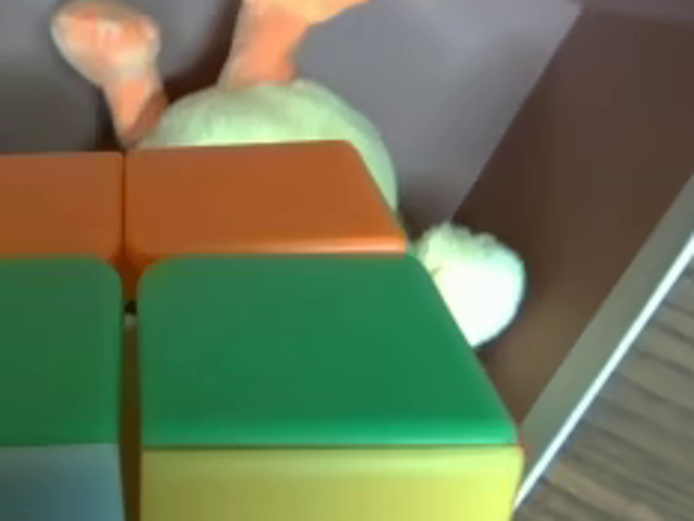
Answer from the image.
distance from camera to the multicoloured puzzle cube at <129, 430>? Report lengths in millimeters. Around 66 millimetres
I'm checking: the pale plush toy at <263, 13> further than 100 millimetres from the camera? Yes
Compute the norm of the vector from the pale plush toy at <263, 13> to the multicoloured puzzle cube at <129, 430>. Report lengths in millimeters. Around 170 millimetres
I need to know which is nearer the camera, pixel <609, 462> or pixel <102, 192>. Pixel <102, 192>
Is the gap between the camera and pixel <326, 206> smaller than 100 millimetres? Yes
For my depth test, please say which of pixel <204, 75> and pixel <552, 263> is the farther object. Pixel <204, 75>
